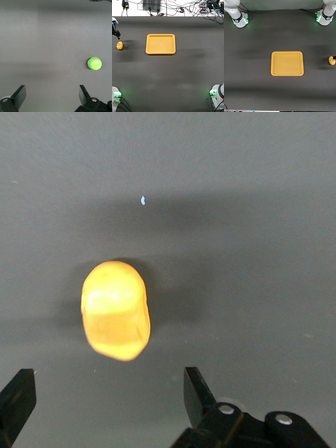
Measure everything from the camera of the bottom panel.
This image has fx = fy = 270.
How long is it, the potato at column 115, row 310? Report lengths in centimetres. 8.2 cm.
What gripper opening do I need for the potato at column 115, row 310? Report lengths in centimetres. 5.3 cm.
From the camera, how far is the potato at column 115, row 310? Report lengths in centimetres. 20.4 cm.
